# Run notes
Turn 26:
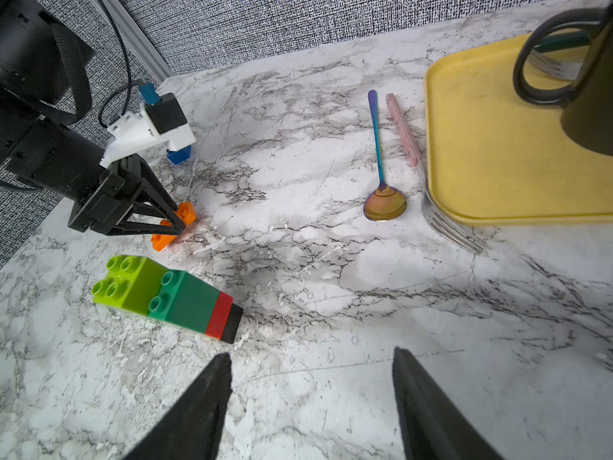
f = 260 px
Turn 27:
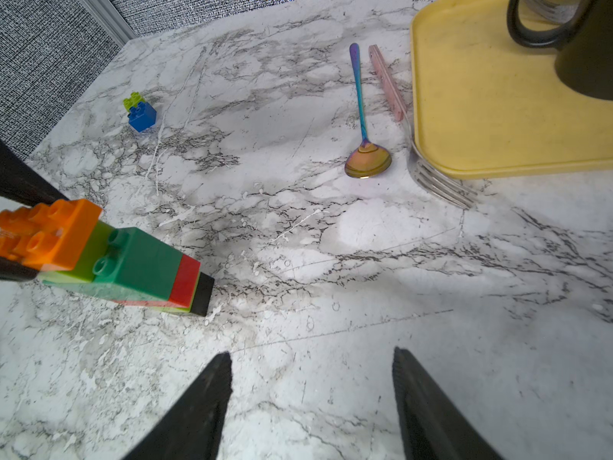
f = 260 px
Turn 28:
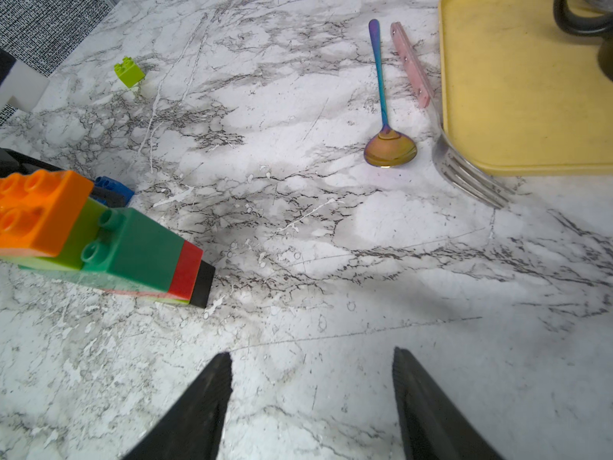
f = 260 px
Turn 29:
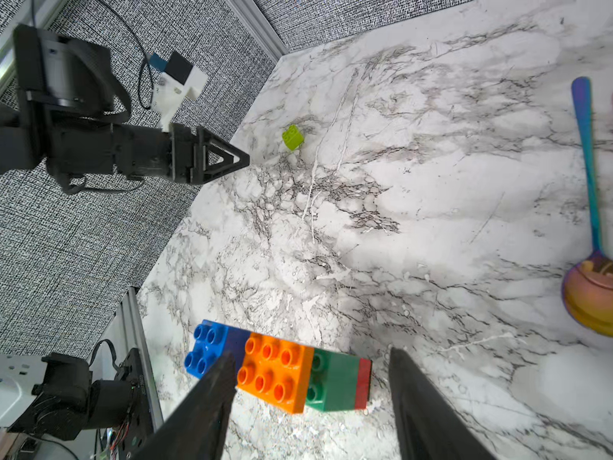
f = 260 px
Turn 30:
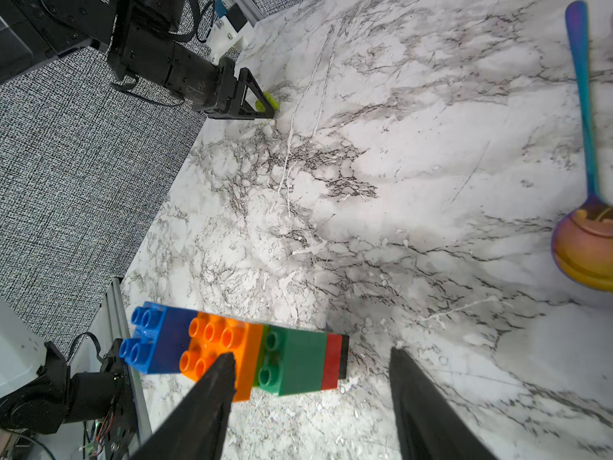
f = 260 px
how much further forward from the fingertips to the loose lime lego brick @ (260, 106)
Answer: Roughly 387 millimeters
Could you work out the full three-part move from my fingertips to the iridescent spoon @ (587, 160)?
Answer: Right: 175 millimeters / up: 49 millimeters / forward: 101 millimeters
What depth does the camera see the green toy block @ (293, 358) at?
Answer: Roughly 146 millimeters
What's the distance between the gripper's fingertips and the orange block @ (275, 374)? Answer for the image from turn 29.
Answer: Roughly 69 millimeters
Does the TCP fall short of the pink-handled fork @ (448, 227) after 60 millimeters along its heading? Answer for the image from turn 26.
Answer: Yes
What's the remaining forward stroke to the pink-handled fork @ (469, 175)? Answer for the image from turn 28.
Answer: Roughly 113 millimeters
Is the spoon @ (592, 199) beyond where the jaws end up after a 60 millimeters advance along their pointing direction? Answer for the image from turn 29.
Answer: Yes
